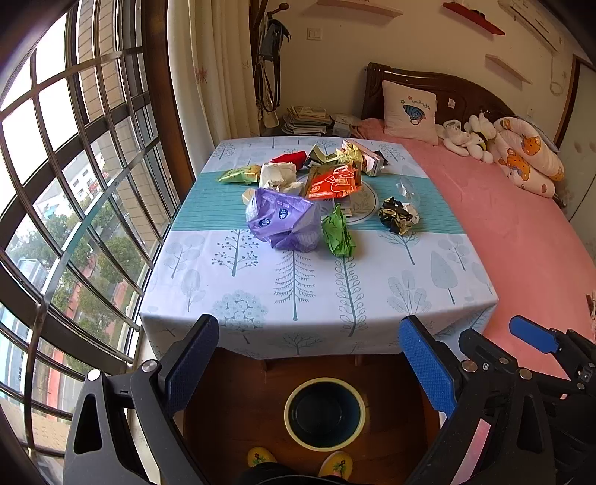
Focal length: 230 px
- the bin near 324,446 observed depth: 505 millimeters.
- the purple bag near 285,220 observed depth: 349 millimeters.
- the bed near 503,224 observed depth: 739 millimeters.
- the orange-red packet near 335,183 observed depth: 441 millimeters.
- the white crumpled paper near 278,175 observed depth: 466 millimeters.
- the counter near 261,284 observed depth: 358 millimeters.
